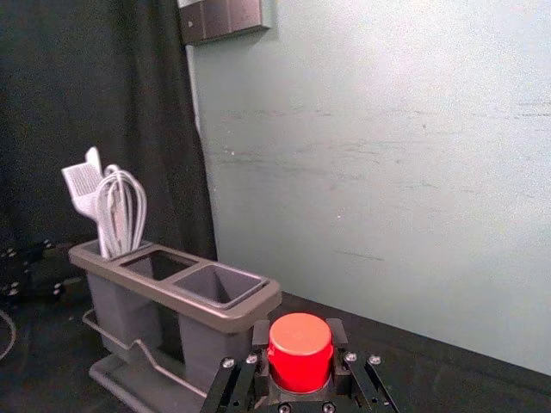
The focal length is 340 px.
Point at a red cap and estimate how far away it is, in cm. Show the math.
Position in the image: (301, 348)
Endpoints: (300, 313), (300, 391)
Span in pixels = 391 − 313 = 78 px
Physical span ≈ 3.1 cm
Distance from the camera = focal length × physical span / span in pixels = 340 × 3.1 / 78 = 13.5 cm
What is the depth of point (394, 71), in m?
0.65
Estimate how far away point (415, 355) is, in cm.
40.5
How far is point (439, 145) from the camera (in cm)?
63.6
